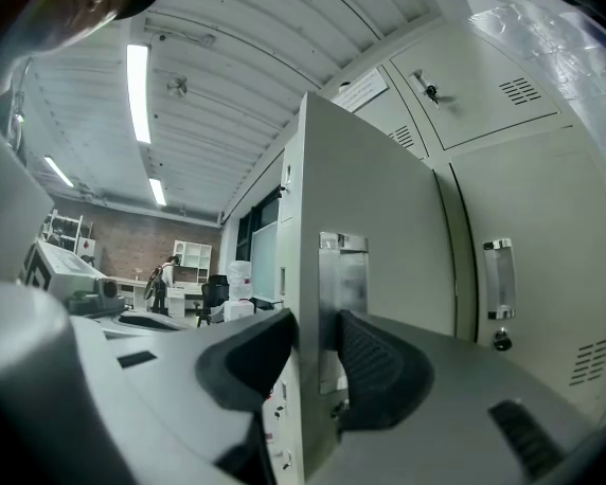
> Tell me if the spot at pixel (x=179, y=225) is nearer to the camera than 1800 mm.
No.
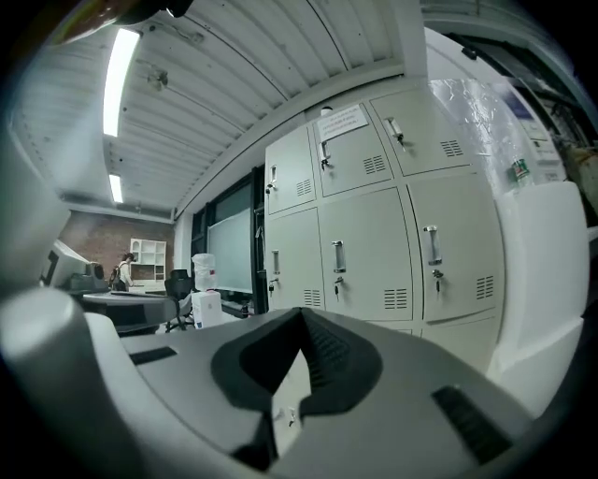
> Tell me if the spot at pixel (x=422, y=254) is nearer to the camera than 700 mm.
Yes.
